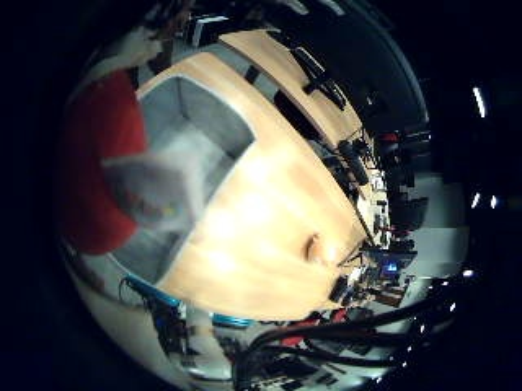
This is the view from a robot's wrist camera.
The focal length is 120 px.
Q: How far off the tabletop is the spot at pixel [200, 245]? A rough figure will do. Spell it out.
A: Zero millimetres.
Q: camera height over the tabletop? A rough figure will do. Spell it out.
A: Three hundred fifty-eight millimetres.
